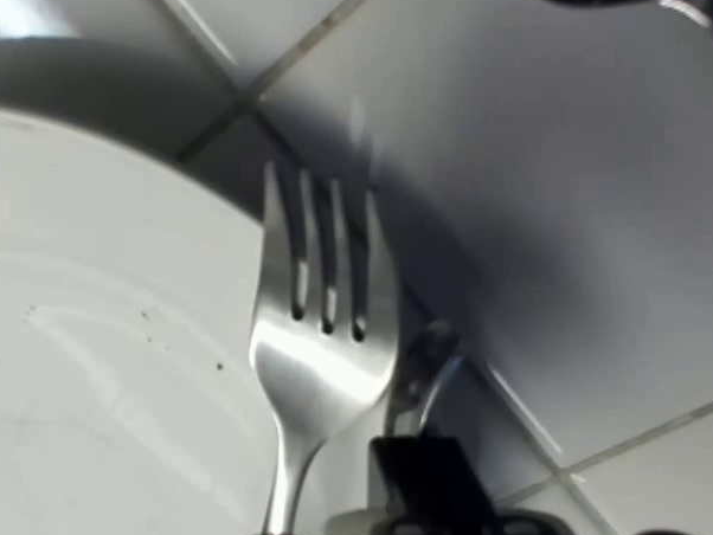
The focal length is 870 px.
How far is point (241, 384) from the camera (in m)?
0.196
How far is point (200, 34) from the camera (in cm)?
16.6
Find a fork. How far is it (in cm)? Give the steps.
Location: (322, 352)
Edges: (250, 347), (395, 359)
Size in the image = √((395 - 250)² + (359 - 347)²) = 145 px
True size ≈ 2.7 cm
Depth = focal length · true size / size in the image = 870 · 2.7 / 145 = 16.2 cm
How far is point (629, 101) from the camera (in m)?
0.154
